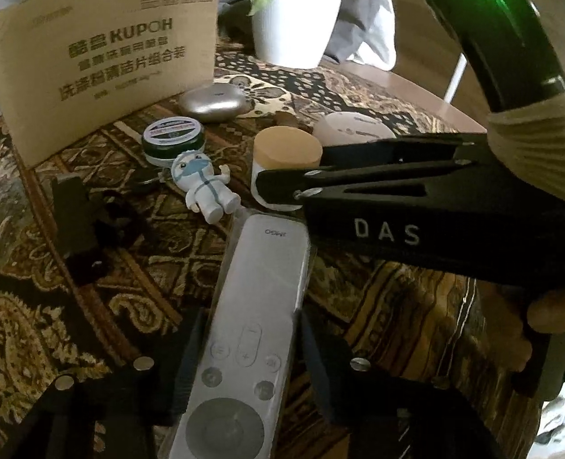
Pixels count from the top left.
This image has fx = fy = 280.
Say the depth of pixel (374, 361). Answer in cm. Just the number. -> 12
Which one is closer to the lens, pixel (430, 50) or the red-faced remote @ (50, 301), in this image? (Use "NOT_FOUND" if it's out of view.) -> NOT_FOUND
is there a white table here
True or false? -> false
Is a jar in the frame? True or false? -> true
Tell me the distance from the viewpoint to pixel (368, 72). Answer in cm. Just the number. -> 45
Give a pixel on the grey remote, and its distance along the optical axis in cm. (Use "NOT_FOUND" if it's out of view.) -> (250, 342), 11 cm
